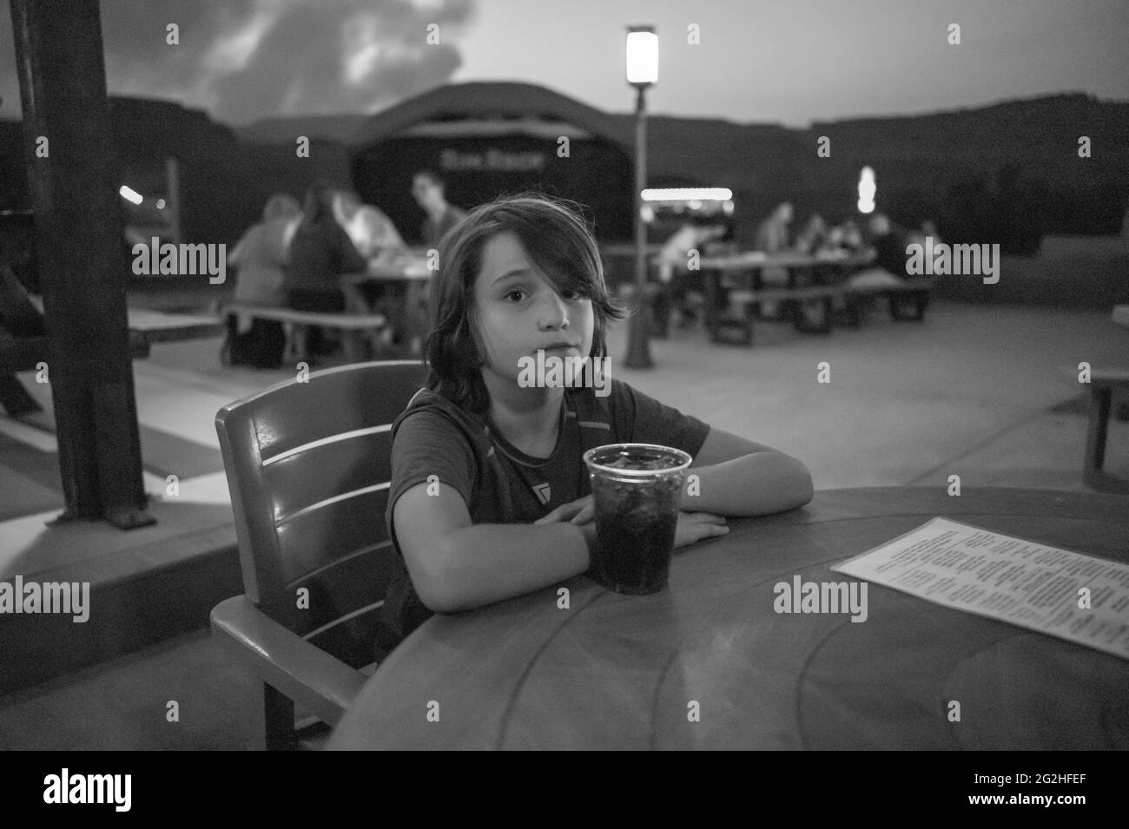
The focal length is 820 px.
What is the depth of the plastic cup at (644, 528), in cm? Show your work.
Endpoints: (637, 443), (637, 595)
Physical span ≈ 15.9 cm
Span in the image = 595 - 443 = 152 px
Distance = focal length · physical span / span in the image = 820 · 15.9 / 152 = 85.8 cm
